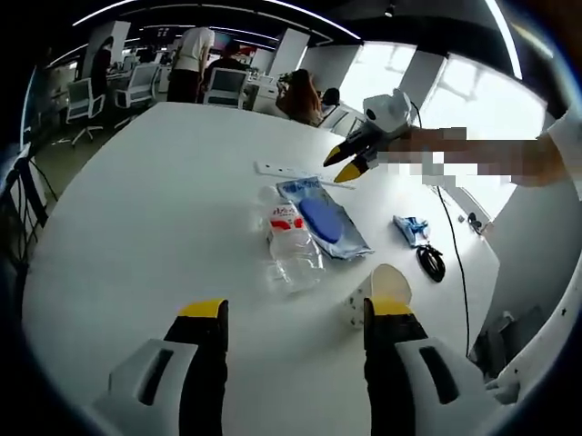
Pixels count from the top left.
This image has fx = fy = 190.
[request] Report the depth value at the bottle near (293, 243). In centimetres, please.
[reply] Estimated at 23.7 cm.
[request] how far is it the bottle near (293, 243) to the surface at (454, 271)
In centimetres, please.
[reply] I get 56.7 cm.
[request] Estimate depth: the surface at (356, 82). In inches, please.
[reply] Approximately 130.5 in.
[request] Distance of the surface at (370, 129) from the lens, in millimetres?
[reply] 320 mm from the camera.
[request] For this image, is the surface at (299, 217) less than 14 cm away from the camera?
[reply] No
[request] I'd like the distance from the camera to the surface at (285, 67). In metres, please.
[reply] 4.403 m, roughly.
